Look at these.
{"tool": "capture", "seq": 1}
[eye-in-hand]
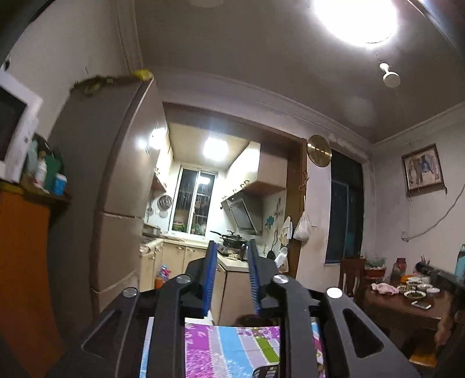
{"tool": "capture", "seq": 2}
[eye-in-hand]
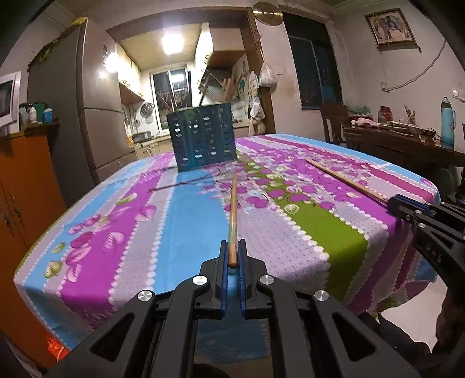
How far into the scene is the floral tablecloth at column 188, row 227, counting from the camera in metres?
0.18 m
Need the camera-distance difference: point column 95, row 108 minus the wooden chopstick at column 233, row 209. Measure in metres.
0.53 m
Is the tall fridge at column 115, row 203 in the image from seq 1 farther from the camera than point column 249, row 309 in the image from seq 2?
yes
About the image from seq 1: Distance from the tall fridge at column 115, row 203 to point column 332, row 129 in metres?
2.26 m
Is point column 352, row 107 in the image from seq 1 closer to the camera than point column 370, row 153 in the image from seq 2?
no
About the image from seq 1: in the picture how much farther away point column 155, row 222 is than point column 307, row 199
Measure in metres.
1.59 m
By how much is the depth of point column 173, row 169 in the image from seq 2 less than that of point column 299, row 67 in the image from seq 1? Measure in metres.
0.76 m
